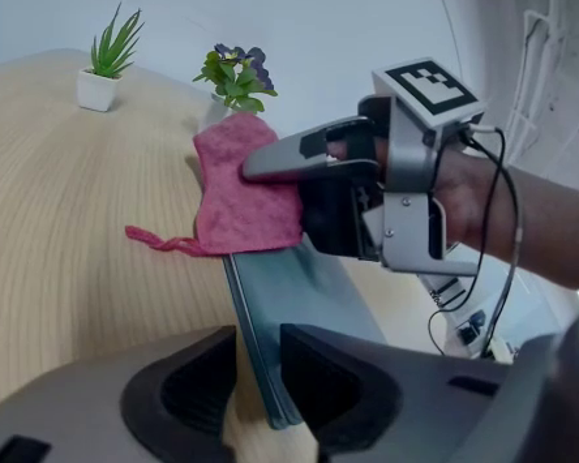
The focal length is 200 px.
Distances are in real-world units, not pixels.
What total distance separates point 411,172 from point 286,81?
943mm

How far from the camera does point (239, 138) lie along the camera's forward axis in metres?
0.173

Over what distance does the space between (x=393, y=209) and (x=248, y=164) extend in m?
0.113

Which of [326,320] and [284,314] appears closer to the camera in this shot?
[284,314]

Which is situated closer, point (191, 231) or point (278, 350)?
point (278, 350)

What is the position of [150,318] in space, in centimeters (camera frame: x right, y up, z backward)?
(-7.2, -4.8, -8.4)

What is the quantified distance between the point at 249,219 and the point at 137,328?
11.1cm

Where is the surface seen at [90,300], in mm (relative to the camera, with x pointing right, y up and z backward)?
(-98, -37, -66)

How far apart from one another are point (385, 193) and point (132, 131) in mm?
273

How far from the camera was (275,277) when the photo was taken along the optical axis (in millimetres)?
157

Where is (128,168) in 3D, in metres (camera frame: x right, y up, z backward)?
(-0.145, 0.058, -0.137)

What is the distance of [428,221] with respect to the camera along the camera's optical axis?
0.339 feet

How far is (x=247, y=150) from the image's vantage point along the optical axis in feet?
0.563

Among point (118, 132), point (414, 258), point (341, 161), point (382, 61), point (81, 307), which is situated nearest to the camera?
point (81, 307)

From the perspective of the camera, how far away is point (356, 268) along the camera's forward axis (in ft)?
0.932

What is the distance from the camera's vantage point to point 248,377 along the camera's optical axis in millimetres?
99

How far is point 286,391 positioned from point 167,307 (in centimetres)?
8.4

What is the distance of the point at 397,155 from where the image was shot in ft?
0.324

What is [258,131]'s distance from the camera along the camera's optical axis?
0.581ft

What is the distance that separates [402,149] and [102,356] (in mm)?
183

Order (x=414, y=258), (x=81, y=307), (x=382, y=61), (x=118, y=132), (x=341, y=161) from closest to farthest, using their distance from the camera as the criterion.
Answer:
(x=81, y=307), (x=414, y=258), (x=341, y=161), (x=118, y=132), (x=382, y=61)

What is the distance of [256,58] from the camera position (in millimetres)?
215

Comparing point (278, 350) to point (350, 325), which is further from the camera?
point (350, 325)
